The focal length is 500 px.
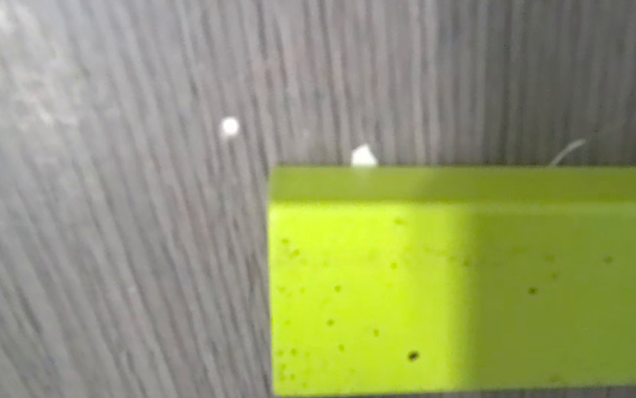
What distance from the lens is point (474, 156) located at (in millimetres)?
75

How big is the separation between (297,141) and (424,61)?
0.020 meters

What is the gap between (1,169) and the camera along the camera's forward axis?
0.073 m

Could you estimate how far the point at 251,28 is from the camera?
0.223 ft

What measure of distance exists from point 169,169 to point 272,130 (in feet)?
0.053

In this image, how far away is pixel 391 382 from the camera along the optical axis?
2.77 inches

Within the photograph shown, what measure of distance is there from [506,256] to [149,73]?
2.08 inches

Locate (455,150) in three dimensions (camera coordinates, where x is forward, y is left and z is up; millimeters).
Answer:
(75, -21, 6)

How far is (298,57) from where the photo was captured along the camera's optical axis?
7.0 centimetres

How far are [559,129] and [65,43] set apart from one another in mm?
69

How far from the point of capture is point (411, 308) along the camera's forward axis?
66mm

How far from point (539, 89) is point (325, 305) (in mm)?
42

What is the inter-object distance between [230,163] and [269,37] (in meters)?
0.017

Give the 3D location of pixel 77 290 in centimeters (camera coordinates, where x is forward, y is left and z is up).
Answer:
(8.0, 3.9, -1.4)

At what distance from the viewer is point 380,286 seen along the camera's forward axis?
6.5cm

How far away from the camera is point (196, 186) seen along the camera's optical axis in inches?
2.96

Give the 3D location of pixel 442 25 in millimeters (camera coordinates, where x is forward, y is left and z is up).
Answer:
(69, -17, 21)

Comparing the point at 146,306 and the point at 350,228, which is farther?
the point at 146,306

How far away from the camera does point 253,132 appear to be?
7.3 cm
